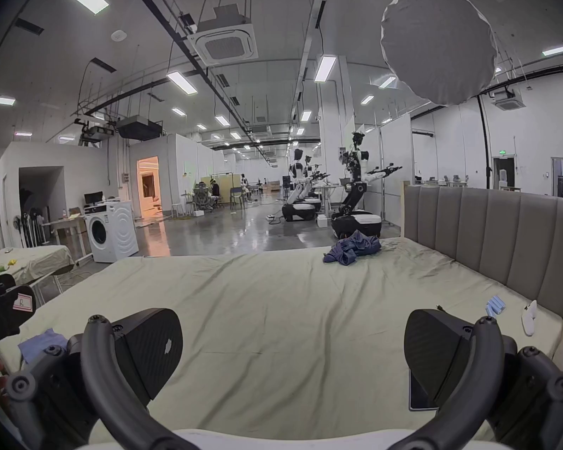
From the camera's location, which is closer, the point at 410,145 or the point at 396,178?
the point at 410,145

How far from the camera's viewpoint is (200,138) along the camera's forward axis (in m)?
7.60

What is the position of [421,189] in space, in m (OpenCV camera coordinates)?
(0.799, -0.201, 0.954)

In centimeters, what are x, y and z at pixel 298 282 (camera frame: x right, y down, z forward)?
(6.5, 23.0, 78.8)

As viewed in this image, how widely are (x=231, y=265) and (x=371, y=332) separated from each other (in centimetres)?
75.8

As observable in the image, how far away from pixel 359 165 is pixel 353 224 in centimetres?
80.8

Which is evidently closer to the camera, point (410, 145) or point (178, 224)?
point (410, 145)

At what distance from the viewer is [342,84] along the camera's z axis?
545.8 centimetres

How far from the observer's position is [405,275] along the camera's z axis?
0.70m

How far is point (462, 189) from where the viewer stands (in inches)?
25.45

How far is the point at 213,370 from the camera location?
36.4 centimetres

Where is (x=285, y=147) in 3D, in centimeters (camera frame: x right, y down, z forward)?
(15.5, -322.3, 795.3)

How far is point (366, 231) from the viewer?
8.510 feet

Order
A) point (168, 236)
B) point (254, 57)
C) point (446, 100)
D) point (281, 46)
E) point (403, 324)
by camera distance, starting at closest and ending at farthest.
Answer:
point (403, 324) → point (446, 100) → point (254, 57) → point (168, 236) → point (281, 46)

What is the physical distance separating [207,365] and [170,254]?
271.6 centimetres

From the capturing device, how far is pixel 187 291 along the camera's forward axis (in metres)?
0.74

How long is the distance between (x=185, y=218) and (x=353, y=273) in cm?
623.6

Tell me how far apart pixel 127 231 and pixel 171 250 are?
783mm

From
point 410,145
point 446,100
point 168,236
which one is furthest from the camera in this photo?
point 168,236

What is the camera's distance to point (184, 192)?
7.00 m

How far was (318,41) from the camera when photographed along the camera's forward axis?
4318 millimetres

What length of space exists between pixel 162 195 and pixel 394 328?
8149 mm

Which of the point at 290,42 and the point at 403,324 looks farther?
the point at 290,42
